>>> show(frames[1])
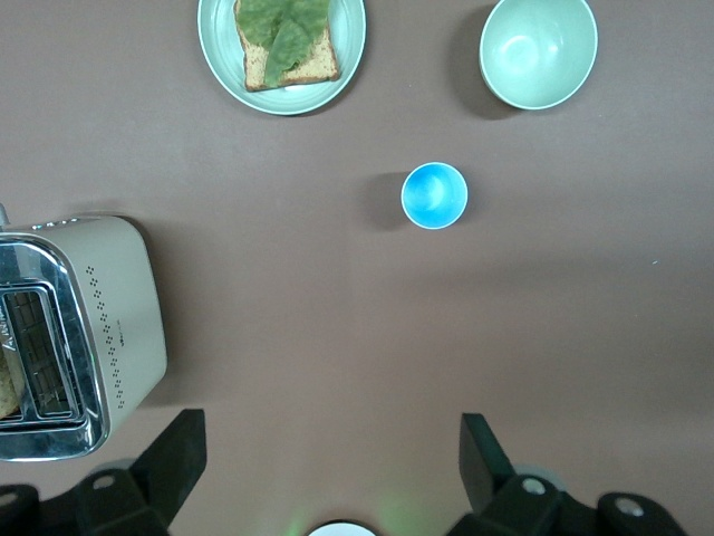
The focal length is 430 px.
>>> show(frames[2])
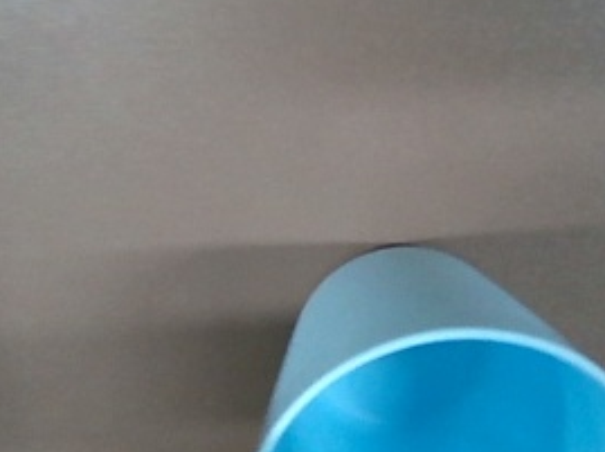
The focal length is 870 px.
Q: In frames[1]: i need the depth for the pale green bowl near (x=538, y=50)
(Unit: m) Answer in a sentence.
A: I'd say 0.531m.
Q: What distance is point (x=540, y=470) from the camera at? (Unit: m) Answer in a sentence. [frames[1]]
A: I'd estimate 0.691m.
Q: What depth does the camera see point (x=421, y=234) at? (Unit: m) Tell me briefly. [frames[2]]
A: 0.227m from the camera.
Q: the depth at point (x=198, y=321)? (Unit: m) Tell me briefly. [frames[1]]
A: Estimated at 0.620m.
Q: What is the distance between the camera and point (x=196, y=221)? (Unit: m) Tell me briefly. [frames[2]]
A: Close to 0.226m.
